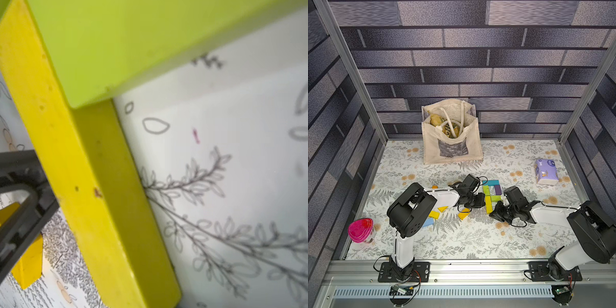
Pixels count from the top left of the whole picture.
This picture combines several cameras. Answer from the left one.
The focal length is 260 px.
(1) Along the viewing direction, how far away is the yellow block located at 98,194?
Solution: 68 millimeters
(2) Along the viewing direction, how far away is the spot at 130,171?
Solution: 73 millimeters
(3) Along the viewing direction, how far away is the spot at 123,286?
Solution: 77 millimeters
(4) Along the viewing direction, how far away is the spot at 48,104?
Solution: 68 millimeters
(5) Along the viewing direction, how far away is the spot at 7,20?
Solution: 68 millimeters
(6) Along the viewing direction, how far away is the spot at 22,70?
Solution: 71 millimeters
